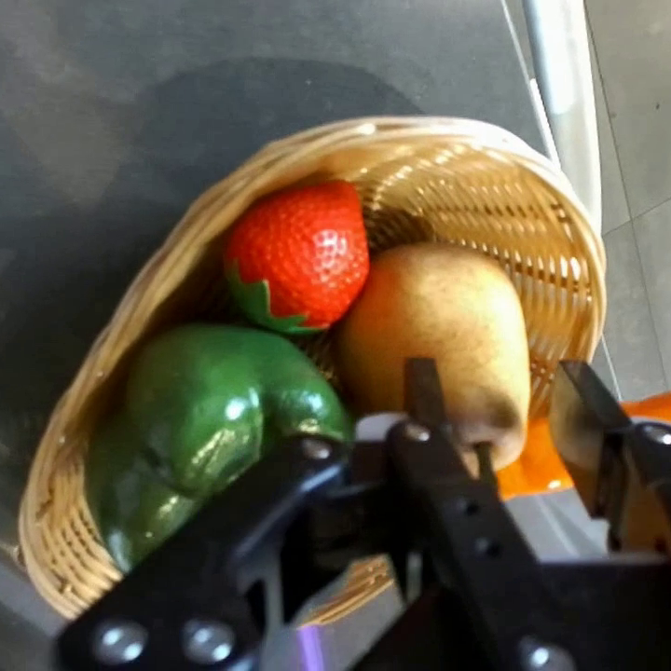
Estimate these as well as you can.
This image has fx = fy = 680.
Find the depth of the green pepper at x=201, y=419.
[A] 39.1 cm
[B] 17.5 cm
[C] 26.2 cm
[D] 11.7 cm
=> B
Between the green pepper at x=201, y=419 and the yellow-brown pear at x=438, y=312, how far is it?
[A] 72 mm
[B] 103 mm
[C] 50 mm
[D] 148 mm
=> A
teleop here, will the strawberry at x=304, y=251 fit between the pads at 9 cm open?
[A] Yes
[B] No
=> A
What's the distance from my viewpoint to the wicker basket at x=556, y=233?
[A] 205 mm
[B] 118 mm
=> A
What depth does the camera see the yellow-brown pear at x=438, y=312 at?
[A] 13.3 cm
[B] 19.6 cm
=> B
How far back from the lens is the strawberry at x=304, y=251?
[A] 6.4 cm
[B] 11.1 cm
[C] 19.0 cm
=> C
